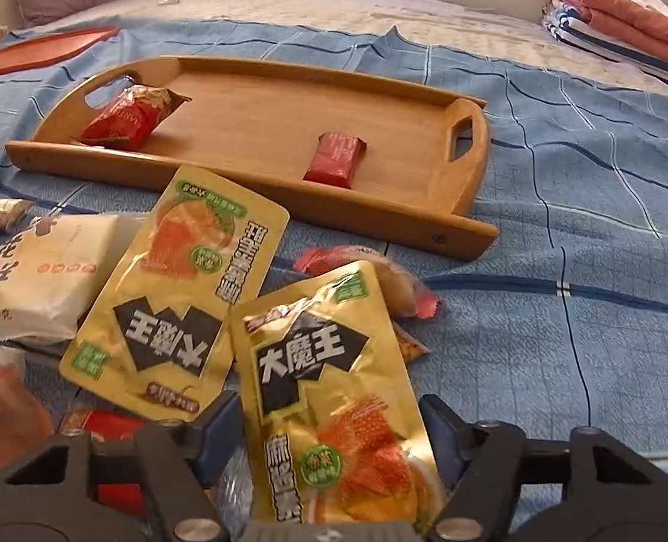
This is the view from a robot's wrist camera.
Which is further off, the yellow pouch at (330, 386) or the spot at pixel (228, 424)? yellow pouch at (330, 386)
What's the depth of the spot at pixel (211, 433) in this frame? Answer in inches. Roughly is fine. 4
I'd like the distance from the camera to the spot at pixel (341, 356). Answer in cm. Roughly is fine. 14
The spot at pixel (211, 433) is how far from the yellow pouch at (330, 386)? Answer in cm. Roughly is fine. 5
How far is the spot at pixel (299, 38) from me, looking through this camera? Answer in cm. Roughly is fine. 59
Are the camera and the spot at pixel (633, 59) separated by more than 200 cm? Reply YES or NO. NO
